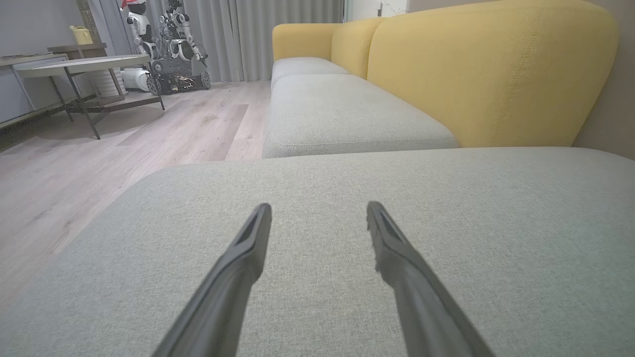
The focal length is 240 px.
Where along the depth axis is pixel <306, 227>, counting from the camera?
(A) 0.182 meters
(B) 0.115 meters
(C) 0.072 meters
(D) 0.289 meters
D
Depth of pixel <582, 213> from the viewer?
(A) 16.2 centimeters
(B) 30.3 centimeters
B
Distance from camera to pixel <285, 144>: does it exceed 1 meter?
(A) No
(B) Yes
A
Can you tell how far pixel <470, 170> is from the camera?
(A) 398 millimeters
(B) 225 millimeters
A
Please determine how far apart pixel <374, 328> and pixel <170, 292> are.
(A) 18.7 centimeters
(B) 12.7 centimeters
A
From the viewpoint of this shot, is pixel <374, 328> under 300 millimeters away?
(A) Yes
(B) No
A
